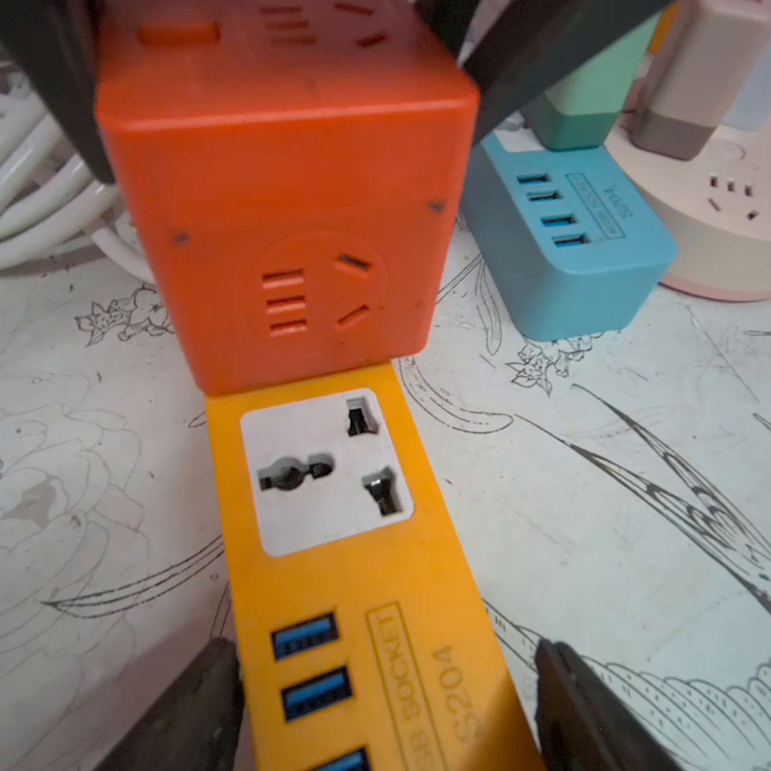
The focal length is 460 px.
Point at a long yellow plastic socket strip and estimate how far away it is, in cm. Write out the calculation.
Position in the image: (365, 585)
Edges: (236, 630), (478, 591)
Span in the image = √((478 − 236)² + (630 − 591)²) = 245 px
True span ≈ 4.6 cm
Distance = focal length × true span ÷ span in the image = 460 × 4.6 ÷ 245 = 8.6 cm
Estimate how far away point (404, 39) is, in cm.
7.7
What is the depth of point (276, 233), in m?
0.076
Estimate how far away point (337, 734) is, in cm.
7.8
